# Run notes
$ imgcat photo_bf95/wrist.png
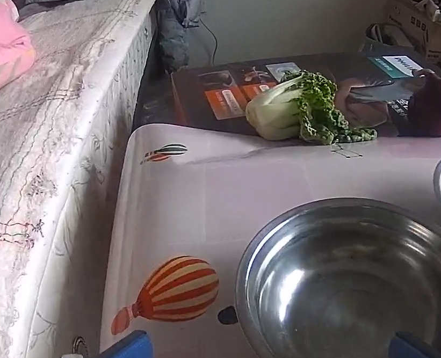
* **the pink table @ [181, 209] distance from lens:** 37.2 centimetres
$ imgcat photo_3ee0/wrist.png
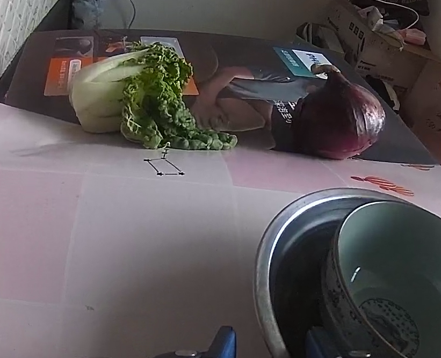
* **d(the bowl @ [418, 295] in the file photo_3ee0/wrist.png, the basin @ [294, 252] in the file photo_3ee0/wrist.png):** 8.0 centimetres
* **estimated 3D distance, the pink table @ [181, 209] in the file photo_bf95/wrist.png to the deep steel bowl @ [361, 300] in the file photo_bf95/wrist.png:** 18.4 centimetres
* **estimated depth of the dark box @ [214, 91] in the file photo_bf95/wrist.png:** 66.2 centimetres
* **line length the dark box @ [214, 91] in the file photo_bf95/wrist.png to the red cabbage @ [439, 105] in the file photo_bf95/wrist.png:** 35.5 centimetres
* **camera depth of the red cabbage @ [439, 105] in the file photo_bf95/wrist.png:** 48.8 centimetres
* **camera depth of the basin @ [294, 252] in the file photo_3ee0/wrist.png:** 19.7 centimetres
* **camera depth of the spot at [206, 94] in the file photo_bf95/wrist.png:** 65.5 centimetres
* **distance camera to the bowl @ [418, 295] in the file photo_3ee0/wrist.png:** 20.2 centimetres
